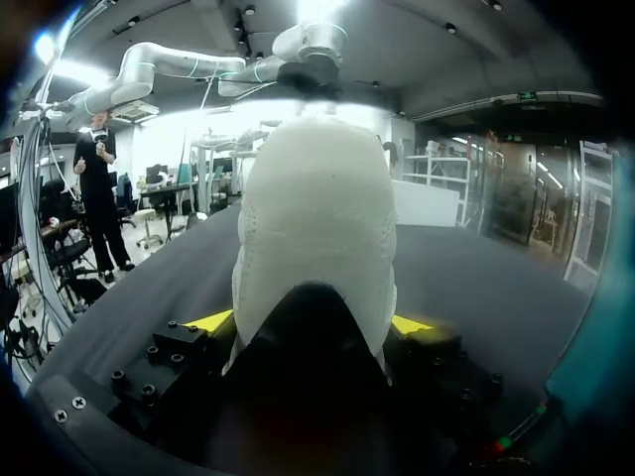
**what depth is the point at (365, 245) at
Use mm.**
Around 80 mm.

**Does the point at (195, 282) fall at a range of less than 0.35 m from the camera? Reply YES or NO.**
YES.

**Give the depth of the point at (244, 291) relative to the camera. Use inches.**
Around 3 in.

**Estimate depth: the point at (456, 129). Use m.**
Around 3.49 m.

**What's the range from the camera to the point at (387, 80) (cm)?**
Around 329 cm.

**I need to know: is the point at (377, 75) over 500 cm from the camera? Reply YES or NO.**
NO.

